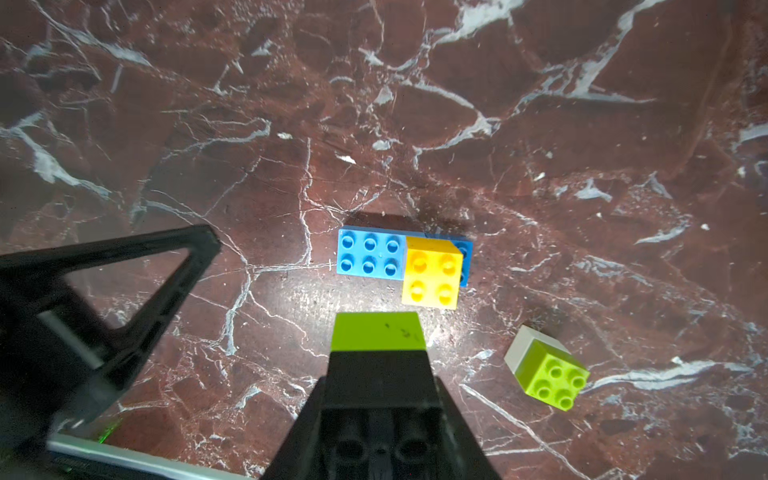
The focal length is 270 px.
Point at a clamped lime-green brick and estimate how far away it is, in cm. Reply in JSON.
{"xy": [378, 332], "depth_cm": 9.5}
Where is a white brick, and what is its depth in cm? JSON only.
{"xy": [517, 351], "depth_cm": 21.1}
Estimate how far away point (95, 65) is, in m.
0.204
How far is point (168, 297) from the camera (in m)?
0.138
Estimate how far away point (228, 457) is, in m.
0.261
